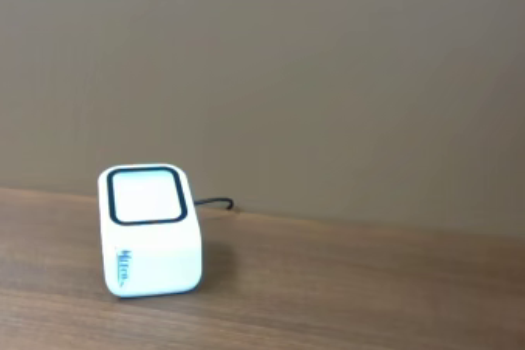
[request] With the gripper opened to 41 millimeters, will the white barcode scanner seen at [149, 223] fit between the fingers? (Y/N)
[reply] N.
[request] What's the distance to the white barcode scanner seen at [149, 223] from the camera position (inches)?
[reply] 18.4
